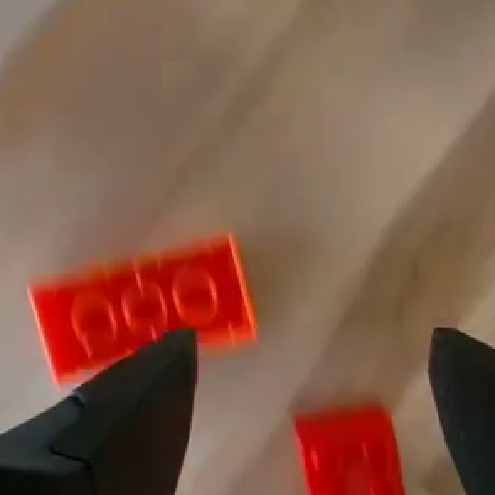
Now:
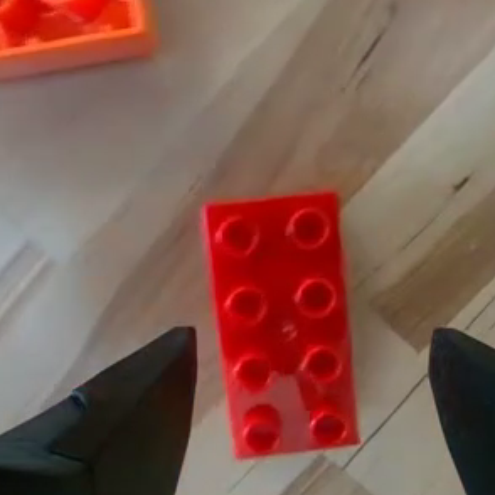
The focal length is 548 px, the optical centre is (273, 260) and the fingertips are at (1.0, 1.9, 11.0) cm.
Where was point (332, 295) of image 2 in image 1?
[394, 493]
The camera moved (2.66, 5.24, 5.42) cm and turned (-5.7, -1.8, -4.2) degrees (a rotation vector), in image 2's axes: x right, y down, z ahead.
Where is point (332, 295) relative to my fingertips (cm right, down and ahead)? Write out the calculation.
In image 1: (394, 493)
Lens distortion: small
Corrected for the turn = (394, 493) rotated by (5.7, 1.8, 4.2) degrees = (392, 441)
Parallax in y = 441 - 295 = 146 px
Pixels from centre = 441 - 260 = 181 px
Depth = (focal length * move down - pixels from centre * move ahead) / parallax = (548 * 5.24 - 181 * 5.42) / 146 = (2871.52 - 981.02) / 146 = 1890.5 / 146 = 12.9 cm
Right of the camera = (x - centre x) * depth / focal length = (332 - 273) * 12.9 / 548 = 1.4 cm
Down from the camera = (y - centre y) * depth / focal length = (295 - 260) * 12.9 / 548 = 0.8 cm
From the fingertips = (right, down, depth) - fingertips = (1.4, 0.8, 12.9) - (1.0, 1.9, 11.0) = (0.4, -1.1, 1.9) cm
Is that point where the fingertips would close? no
